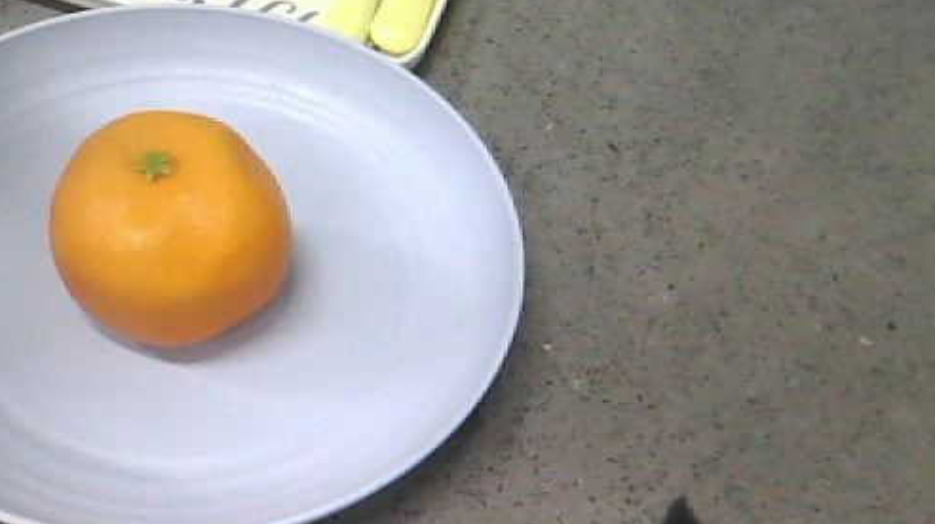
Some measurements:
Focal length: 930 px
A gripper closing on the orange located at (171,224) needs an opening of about 71mm.
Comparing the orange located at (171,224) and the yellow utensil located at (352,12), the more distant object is the yellow utensil.
